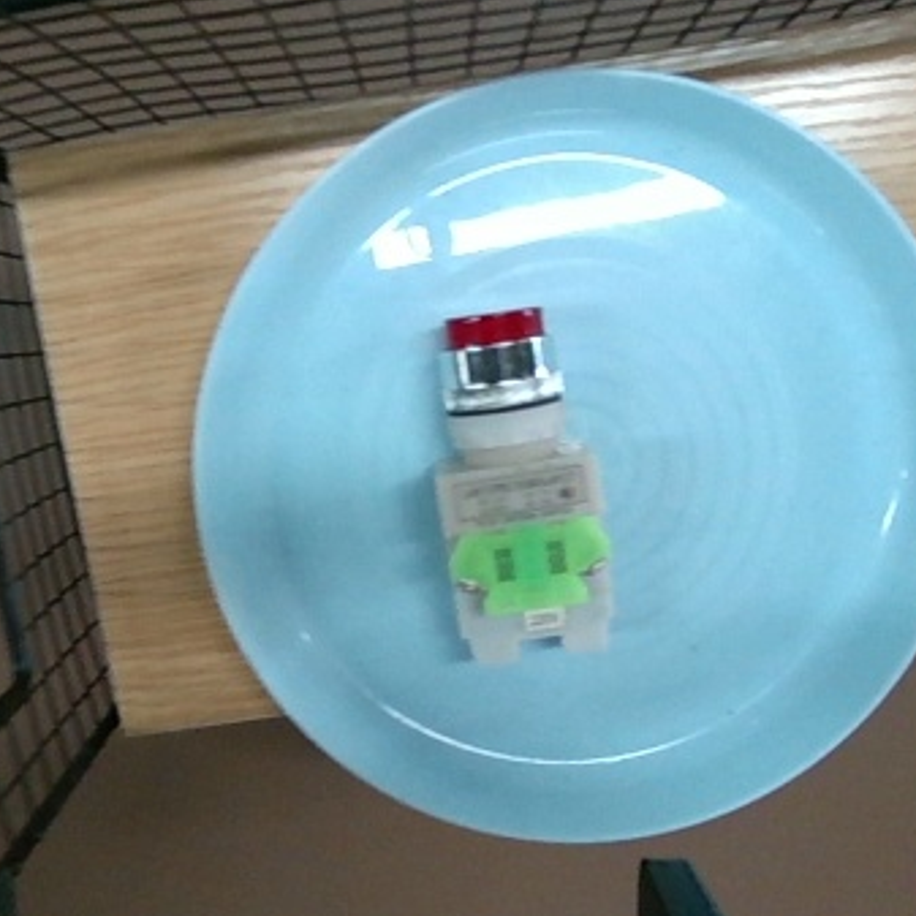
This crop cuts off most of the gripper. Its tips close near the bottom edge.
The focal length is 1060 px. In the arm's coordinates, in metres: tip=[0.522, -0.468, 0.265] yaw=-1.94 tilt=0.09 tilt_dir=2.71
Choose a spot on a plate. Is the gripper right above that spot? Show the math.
Plate: at (751, 316)
Going straight down, the gripper lands at: (360, 667)
Offset right in the image ≈ 0.095 m
Offset up in the image ≈ 0.085 m
Image right, in the arm's axes = (cos(yaw), sin(yaw)) = (cos(-1.94), sin(-1.94)) = (-0.361, -0.933)
Image up, in the arm's axes = (-sin(yaw), cos(yaw)) = (0.933, -0.361)
Move = offset right * image right + offset up * image up = 0.095 * (-0.361, -0.933) + 0.085 * (0.933, -0.361) = (0.045, -0.119) m
New position = tip + move = (0.522, -0.468) + (0.045, -0.119) = (0.567, -0.587) m
Distance to move = sqrt(0.045^2 + (-0.119)^2) = 0.127 m
Lined up (within 0.02 m)? 0.127 >= 0.02, so no
